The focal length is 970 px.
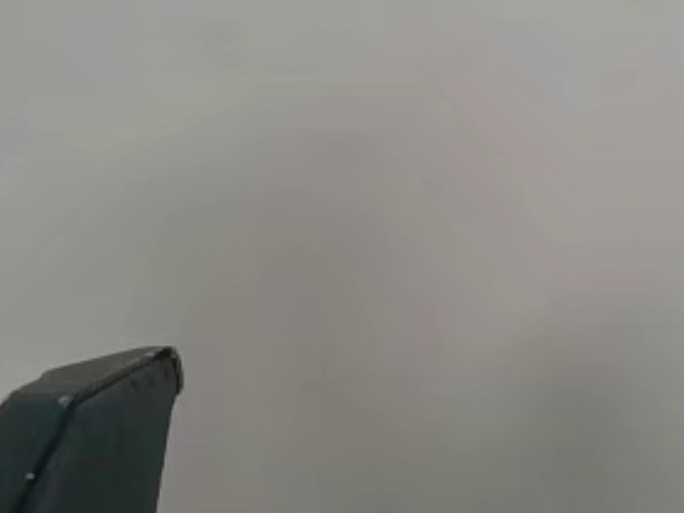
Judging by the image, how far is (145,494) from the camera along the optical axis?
0.091 m

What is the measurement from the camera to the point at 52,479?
2.74 inches

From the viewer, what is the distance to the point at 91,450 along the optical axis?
7.7cm

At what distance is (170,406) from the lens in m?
0.102

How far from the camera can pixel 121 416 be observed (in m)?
0.084
